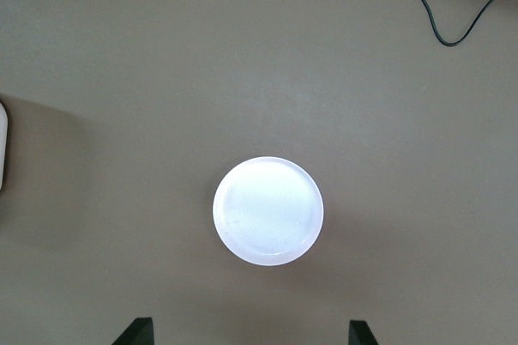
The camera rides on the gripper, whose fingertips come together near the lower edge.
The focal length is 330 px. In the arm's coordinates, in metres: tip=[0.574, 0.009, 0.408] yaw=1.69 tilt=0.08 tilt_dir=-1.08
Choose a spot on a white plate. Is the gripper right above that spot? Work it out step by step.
White plate: pixel (268, 202)
Where the gripper would land: (285, 207)
Error right in the picture ~ -0.030 m
Error up in the picture ~ 0.011 m
Picture right, in the arm's axes = (cos(yaw), sin(yaw)) = (cos(1.69), sin(1.69)) = (-0.119, 0.993)
Picture up, in the arm's axes = (-sin(yaw), cos(yaw)) = (-0.993, -0.119)
Move = error right * picture right + error up * picture up = -0.030 * (-0.119, 0.993) + 0.011 * (-0.993, -0.119) = (-0.007, -0.031) m
Goal = tip + move = (0.574, 0.009) + (-0.007, -0.031) = (0.567, -0.022) m
Distance to move = sqrt((-0.007)**2 + (-0.031)**2) = 0.032 m
Lined up (within 0.02 m)? 0.032 >= 0.02, so no
